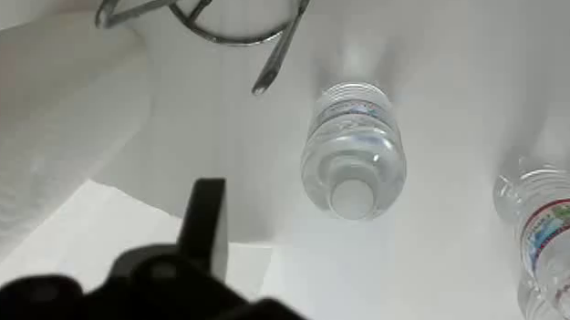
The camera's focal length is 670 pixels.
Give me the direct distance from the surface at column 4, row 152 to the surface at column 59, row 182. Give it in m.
Just about 0.061 m.

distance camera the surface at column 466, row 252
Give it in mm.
About 582 mm from the camera.

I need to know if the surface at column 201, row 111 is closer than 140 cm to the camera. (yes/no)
Yes.

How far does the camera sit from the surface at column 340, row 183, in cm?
36.8 cm, roughly.

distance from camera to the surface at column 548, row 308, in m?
The depth is 0.528 m.

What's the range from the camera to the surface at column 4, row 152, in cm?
Somewhere near 31.7 cm.

